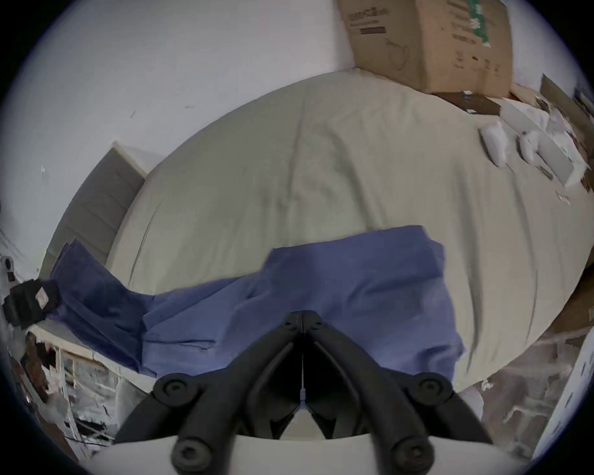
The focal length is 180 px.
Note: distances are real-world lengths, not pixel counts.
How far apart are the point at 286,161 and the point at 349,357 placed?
0.33m

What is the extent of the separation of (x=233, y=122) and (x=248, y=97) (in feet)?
1.02

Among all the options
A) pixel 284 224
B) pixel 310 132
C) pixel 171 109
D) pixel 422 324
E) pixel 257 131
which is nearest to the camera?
pixel 422 324

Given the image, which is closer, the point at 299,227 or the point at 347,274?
the point at 347,274

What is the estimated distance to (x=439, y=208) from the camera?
0.18 metres

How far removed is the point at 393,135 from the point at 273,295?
0.32m

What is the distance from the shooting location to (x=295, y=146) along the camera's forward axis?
341 mm

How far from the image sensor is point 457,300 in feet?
0.41

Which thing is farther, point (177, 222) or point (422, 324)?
point (177, 222)

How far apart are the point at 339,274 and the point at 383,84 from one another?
64.2cm

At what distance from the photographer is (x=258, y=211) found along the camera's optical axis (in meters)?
0.28

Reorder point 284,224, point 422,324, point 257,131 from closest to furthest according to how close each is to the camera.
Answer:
point 422,324 < point 284,224 < point 257,131

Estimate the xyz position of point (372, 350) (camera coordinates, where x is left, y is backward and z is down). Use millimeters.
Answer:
(-66, -132, 99)

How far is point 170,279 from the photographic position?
0.936 feet

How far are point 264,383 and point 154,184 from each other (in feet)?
3.16

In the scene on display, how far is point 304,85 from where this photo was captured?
0.64 metres

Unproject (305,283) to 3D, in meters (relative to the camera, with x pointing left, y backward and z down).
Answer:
(-0.008, -0.183, 0.047)

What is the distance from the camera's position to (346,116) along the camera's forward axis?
348 millimetres

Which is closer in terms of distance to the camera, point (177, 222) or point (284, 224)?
point (284, 224)

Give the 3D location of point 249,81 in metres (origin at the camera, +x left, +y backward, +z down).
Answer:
(0.248, -0.705, -0.807)

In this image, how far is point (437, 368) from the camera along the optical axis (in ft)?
0.34

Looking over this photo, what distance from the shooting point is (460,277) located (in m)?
0.13

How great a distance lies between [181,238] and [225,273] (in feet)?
0.56
